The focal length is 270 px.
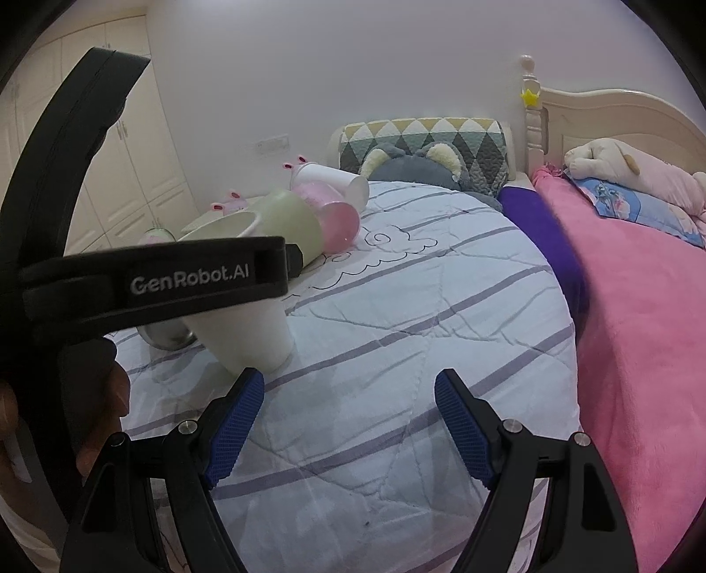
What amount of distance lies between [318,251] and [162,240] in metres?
0.235

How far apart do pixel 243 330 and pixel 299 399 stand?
0.155 feet

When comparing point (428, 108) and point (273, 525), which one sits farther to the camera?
point (428, 108)

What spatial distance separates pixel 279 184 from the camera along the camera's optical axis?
4.692 feet

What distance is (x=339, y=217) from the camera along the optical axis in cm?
24.1

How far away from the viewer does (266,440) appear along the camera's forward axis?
121mm

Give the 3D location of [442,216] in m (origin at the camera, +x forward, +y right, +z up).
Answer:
(0.281, 0.104, 0.095)

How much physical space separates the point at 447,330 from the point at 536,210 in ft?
2.121

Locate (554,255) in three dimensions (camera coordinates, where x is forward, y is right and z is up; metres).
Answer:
(0.408, 0.396, 0.088)

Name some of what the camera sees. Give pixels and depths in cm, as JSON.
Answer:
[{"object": "striped bedspread", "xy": [397, 317], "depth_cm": 17.4}]

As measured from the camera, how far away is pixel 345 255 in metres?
0.252

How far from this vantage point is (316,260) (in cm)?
25.5

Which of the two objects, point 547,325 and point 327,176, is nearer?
point 547,325

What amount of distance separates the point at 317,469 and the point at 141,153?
2.126m

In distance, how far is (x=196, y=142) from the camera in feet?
4.577

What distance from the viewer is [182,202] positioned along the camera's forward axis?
66.74 inches

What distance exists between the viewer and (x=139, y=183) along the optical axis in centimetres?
132.0

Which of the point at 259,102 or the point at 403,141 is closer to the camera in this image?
the point at 403,141
